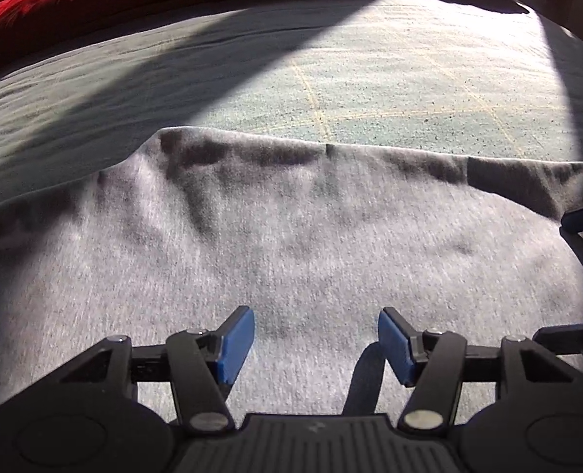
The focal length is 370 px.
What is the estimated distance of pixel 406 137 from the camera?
267mm

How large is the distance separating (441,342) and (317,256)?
105 millimetres

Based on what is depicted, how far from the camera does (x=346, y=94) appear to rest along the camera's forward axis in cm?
30.9

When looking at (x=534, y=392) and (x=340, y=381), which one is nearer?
(x=534, y=392)

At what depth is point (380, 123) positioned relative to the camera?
0.28 m

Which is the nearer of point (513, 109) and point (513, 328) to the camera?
point (513, 328)

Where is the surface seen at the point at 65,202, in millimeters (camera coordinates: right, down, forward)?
(-157, -22, 218)

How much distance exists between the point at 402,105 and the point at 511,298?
19.7cm

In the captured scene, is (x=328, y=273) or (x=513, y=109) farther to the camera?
(x=513, y=109)

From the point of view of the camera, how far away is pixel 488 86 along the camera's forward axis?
32.5cm

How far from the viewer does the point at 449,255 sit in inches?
7.46

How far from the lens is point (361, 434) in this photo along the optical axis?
0.06 metres

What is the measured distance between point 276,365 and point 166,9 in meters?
0.69

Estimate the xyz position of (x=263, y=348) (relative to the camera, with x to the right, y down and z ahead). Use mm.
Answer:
(-13, 51, 161)

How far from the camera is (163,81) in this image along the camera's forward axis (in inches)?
14.29

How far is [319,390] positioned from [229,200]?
0.408ft

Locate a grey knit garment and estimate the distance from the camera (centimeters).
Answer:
(296, 240), 19.9 centimeters

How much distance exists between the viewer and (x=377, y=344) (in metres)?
0.16
